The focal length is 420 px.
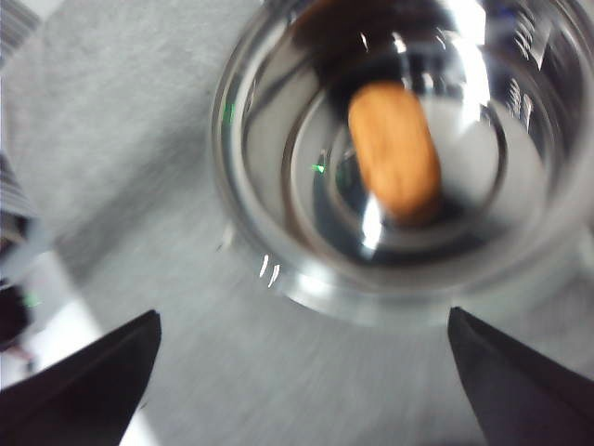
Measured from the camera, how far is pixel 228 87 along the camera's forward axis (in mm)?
287

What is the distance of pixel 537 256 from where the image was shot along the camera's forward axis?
0.191m

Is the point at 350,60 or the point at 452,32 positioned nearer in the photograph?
the point at 452,32

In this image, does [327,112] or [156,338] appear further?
[327,112]

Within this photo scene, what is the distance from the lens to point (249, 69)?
0.291m

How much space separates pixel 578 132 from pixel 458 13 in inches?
4.37

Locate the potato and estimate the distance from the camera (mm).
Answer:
[395, 153], 266 mm

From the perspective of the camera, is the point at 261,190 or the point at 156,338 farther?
the point at 261,190

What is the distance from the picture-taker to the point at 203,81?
47.2 centimetres

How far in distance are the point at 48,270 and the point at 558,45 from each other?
51.7cm

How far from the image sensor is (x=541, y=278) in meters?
0.201

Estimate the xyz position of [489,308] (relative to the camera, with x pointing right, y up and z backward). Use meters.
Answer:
(0.090, -0.042, -0.207)

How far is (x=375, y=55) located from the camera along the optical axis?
1.041 ft

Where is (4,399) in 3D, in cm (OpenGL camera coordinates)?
(-5.5, -3.3, -7.7)

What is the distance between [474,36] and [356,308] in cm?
19.4

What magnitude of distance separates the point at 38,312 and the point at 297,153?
0.352 metres

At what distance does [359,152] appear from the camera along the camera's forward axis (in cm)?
28.2

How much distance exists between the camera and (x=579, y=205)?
191 mm
